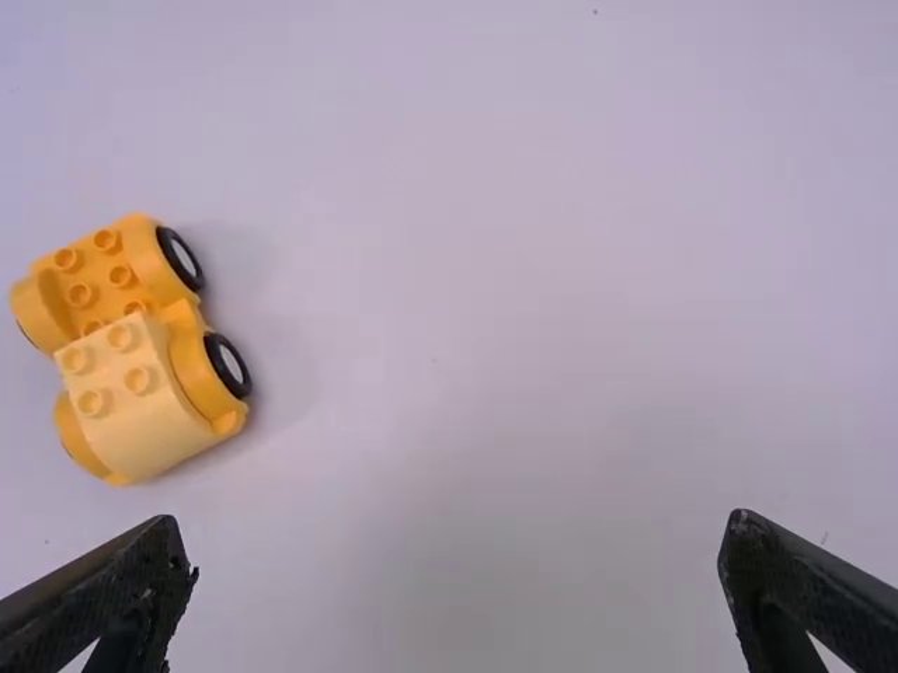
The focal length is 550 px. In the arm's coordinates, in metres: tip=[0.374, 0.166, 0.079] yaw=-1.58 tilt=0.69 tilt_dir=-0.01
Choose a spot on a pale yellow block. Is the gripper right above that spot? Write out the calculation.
Pale yellow block: pixel (142, 426)
Where the gripper would land: (454, 509)
Offset right in the image ≈ -0.101 m
Offset up in the image ≈ 0.028 m
Image right, in the arm's axes = (cos(yaw), sin(yaw)) = (cos(-1.58), sin(-1.58)) = (-0.009, -1.000)
Image up, in the arm's axes = (-sin(yaw), cos(yaw)) = (1.000, -0.009)
Move = offset right × image right + offset up × image up = -0.101 × (-0.009, -1.000) + 0.028 × (1.000, -0.009) = (0.029, 0.101) m
Target = tip + move = (0.374, 0.166) + (0.029, 0.101) = (0.403, 0.267) m
Distance to move = √(0.029² + 0.101²) = 0.105 m
Lined up (within 0.02 m)? 0.105 ≥ 0.02, so no
